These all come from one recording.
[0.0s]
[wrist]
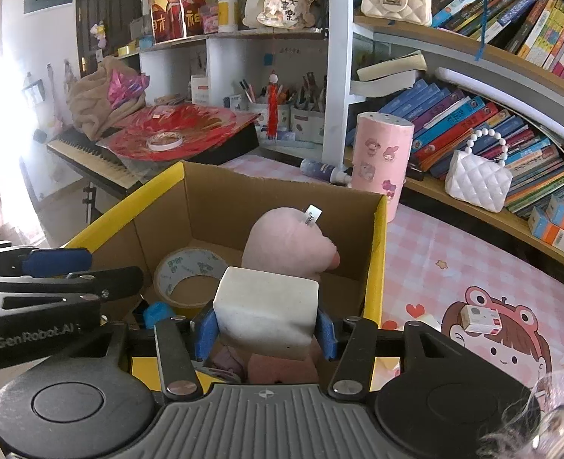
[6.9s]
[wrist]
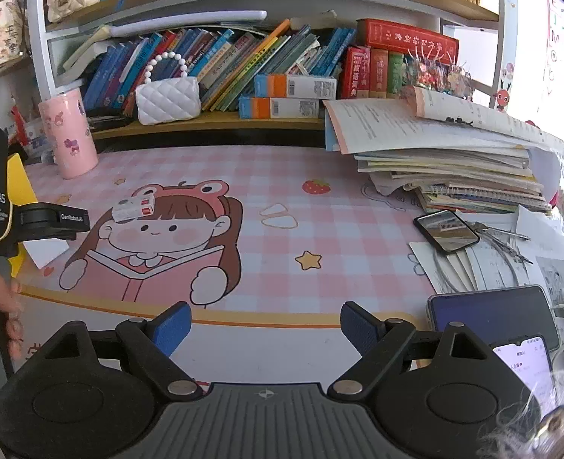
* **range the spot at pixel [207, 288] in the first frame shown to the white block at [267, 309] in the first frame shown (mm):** 205
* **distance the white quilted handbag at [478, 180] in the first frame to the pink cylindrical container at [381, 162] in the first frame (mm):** 205
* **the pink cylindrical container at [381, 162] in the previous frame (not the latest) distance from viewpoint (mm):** 375
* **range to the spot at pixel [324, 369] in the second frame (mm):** 183
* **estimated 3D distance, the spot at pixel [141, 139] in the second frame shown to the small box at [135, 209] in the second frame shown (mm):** 289
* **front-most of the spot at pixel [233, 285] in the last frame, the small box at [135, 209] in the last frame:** spot at pixel [233, 285] in the last frame
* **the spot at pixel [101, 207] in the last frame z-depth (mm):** 339
